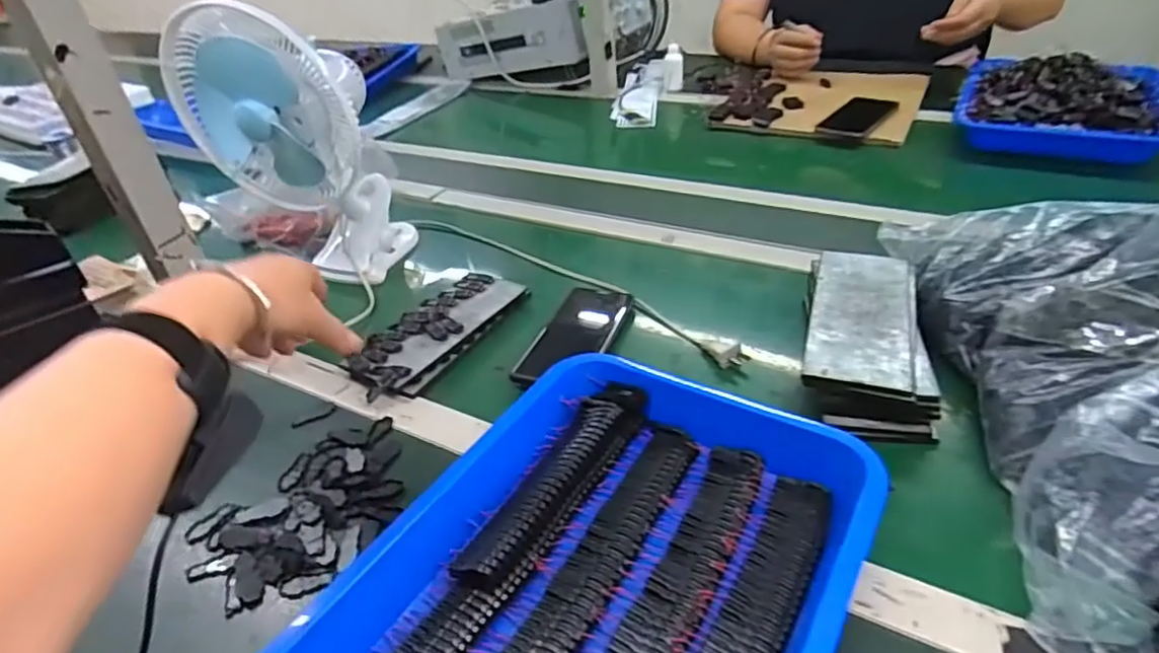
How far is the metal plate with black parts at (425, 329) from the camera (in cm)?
66.4
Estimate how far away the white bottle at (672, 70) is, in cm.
126.5
